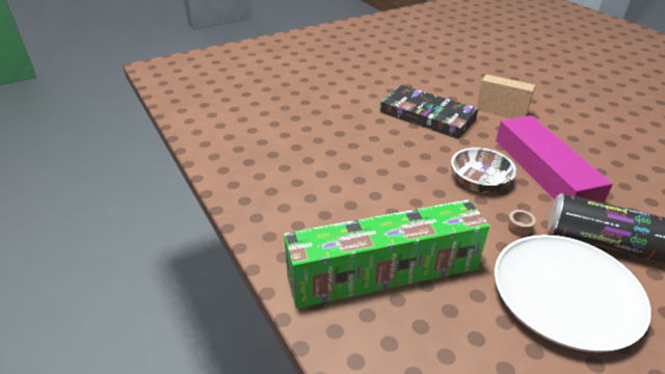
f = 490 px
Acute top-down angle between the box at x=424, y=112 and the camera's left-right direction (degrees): 35 deg
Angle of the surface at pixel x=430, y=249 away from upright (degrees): 0 deg
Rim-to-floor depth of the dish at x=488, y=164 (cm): 2.1 cm
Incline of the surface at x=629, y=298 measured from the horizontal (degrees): 31 deg
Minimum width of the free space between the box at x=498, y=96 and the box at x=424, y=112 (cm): 3.4 cm
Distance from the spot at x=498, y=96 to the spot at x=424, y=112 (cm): 13.6 cm
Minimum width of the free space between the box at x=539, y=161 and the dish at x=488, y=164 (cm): 3.0 cm
